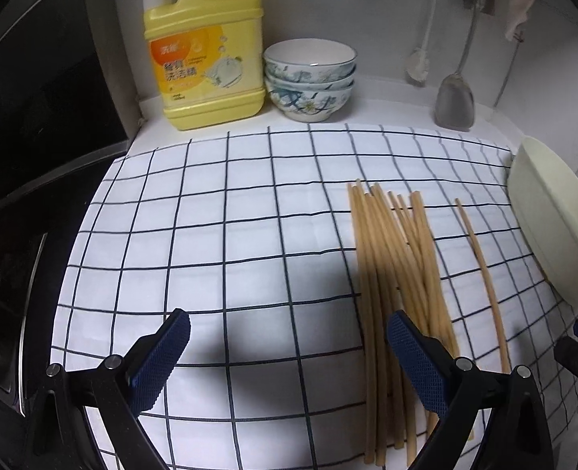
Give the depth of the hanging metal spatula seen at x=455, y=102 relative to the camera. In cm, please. approximately 29.2 centimetres
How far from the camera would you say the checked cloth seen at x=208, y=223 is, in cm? approximately 20.7 centimetres
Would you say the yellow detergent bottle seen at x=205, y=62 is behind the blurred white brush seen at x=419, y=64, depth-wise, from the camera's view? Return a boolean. false
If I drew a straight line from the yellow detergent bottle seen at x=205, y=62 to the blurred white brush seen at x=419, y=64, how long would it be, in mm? approximately 342 millimetres
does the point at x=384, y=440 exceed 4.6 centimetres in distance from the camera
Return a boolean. true
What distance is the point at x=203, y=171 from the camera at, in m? approximately 0.238 metres
